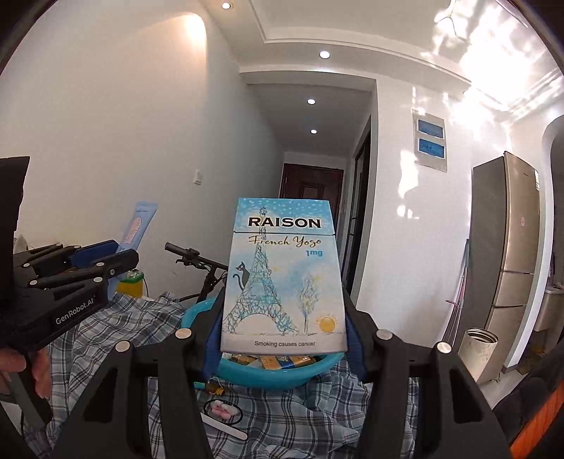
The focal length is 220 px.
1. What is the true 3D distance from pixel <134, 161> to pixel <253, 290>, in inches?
Roughly 42.9 inches in a straight line.
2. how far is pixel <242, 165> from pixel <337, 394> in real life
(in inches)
They're about 88.3 inches apart.
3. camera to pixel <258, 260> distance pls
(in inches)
Maybe 4.0 inches.
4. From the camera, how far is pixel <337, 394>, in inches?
The depth is 12.0 inches.
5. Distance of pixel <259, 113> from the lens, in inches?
Estimated at 93.3 inches.
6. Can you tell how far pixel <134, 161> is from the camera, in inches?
I'd say 32.8 inches.
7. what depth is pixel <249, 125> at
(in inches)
It's 85.4 inches away.
